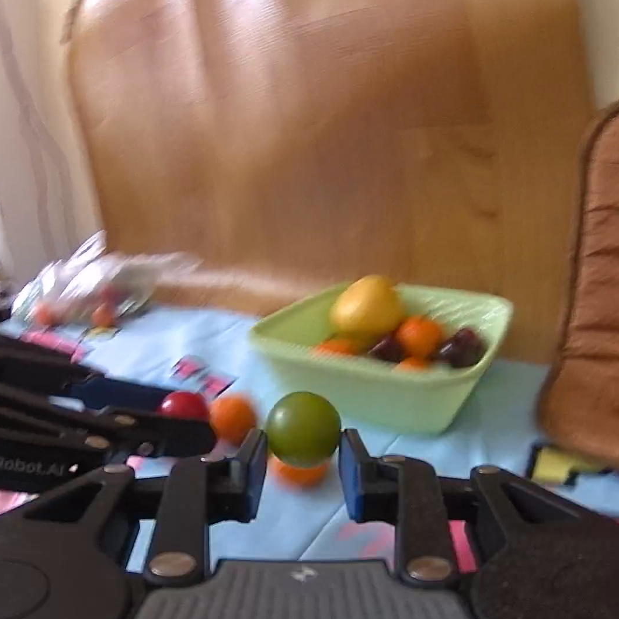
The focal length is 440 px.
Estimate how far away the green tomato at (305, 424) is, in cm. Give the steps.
Actual size ≈ 2.5 cm
Edges: (286, 463), (320, 396)
Size in pixels = √((320 − 286)² + (463 − 396)²) = 75 px
Depth = focal length × actual size ÷ size in pixels = 440 × 2.5 ÷ 75 = 14.7 cm
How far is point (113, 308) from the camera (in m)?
0.530
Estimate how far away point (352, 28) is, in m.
0.318
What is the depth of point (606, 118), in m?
0.243
